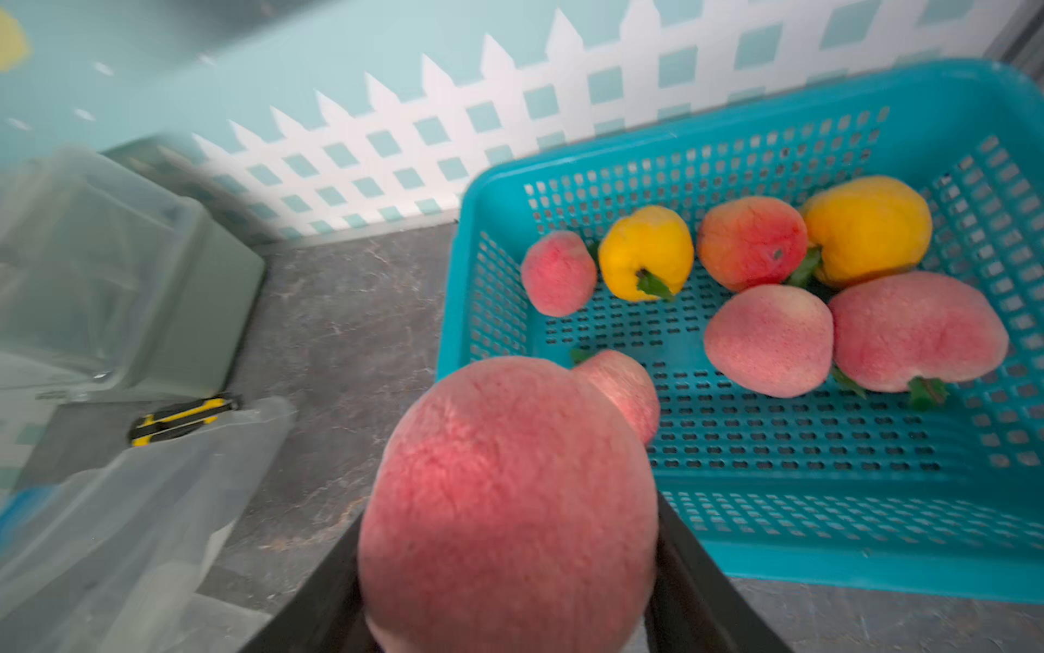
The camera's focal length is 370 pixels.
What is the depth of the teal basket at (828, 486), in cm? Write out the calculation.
Real size: about 27.8 cm
Opposite edges: (740, 105), (740, 576)
Size in pixels = 576 - 105 = 471 px
Depth = focal length * real size / size in pixels = 370 * 27.8 / 471 = 21.8 cm
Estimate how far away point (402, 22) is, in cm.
30.9
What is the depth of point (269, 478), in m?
0.389
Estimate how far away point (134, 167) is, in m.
0.465
